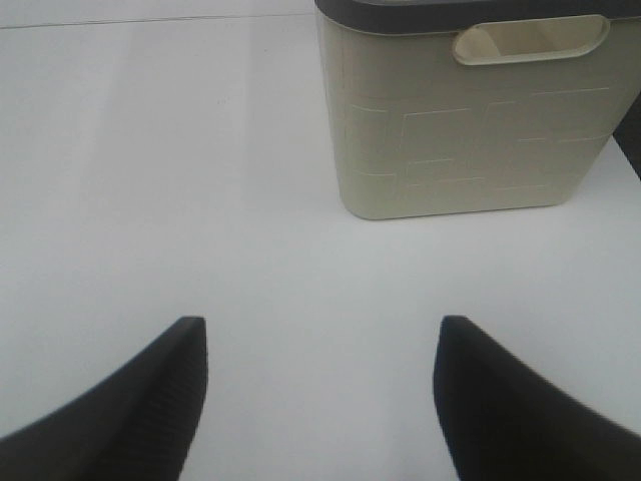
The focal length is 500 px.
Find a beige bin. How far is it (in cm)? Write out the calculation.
Position in the image: (472, 130)
Opposite edges: (329, 110), (627, 110)
Size in the image = 627 - 329 = 298 px
True size ≈ 20.4 cm
Distance = focal length * true size / size in the image = 500 * 20.4 / 298 = 34.2 cm
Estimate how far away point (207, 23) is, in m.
0.658
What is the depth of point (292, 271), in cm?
41.8
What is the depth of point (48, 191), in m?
0.477
